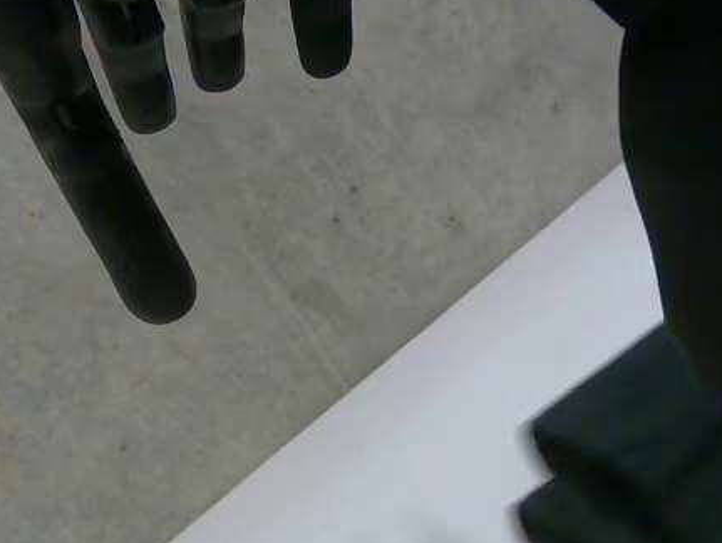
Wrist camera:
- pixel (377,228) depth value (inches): 28.3
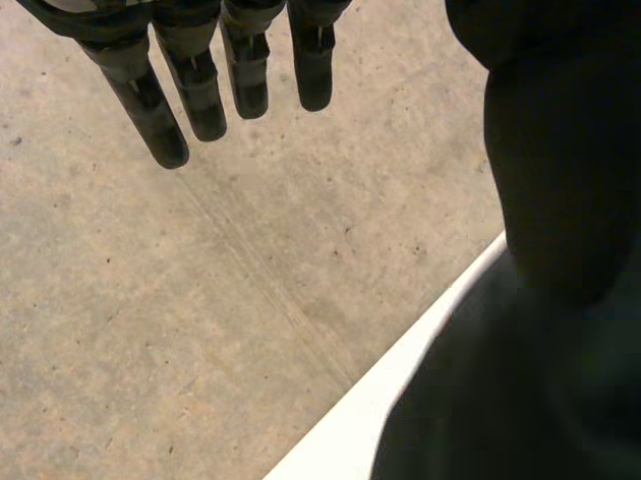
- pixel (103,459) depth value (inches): 16.8
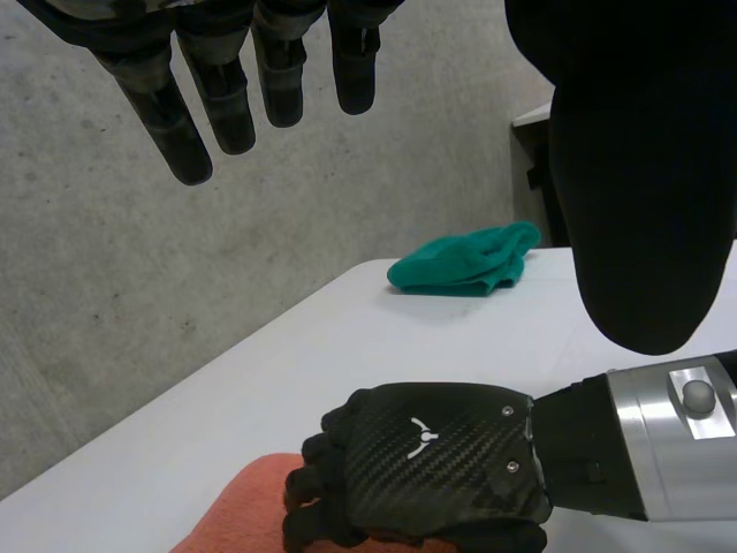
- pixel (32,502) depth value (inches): 20.7
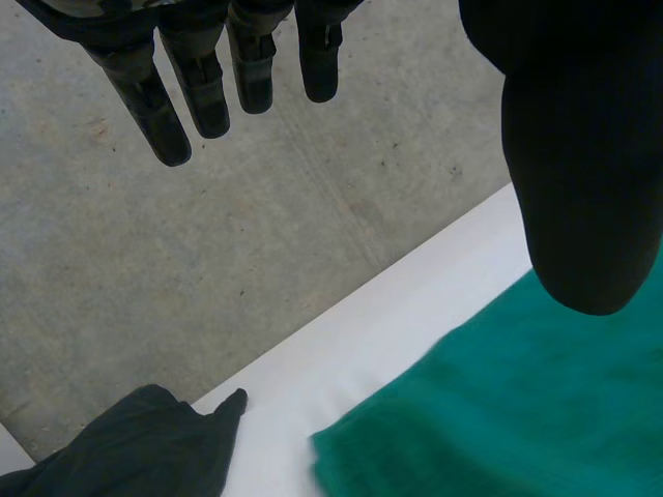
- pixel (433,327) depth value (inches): 15.6
